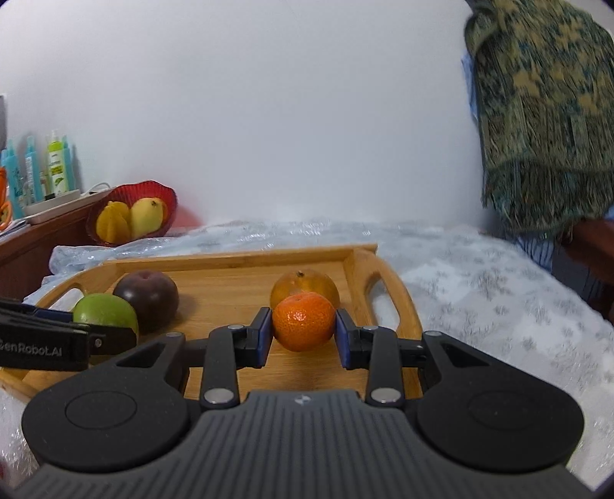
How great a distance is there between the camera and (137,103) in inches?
23.09

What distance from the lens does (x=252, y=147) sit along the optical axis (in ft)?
1.999

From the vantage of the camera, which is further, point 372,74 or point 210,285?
point 372,74

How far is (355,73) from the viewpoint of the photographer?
0.530 m

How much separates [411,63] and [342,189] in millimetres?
338

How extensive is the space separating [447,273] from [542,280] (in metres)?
0.142

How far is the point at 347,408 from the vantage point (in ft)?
0.173

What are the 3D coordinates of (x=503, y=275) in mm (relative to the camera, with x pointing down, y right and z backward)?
(38, 248, -292)

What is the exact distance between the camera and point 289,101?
566 millimetres

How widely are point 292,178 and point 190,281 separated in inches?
15.02

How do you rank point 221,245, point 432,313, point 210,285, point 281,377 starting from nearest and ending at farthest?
point 281,377, point 432,313, point 210,285, point 221,245

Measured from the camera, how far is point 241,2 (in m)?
0.480

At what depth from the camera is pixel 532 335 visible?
182mm

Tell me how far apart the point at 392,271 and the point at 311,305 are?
125mm

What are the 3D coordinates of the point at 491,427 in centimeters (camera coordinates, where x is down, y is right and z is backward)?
(3.7, 3.8, -3.9)

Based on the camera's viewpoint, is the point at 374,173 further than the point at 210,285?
Yes

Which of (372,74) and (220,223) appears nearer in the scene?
(372,74)

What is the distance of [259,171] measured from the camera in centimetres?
62.7

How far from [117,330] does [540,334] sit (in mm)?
333

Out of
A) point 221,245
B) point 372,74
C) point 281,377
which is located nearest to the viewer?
point 281,377

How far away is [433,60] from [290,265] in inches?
21.98

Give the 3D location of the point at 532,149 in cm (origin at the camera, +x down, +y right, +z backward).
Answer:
(-18.4, 43.8, -39.3)

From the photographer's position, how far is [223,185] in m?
0.646
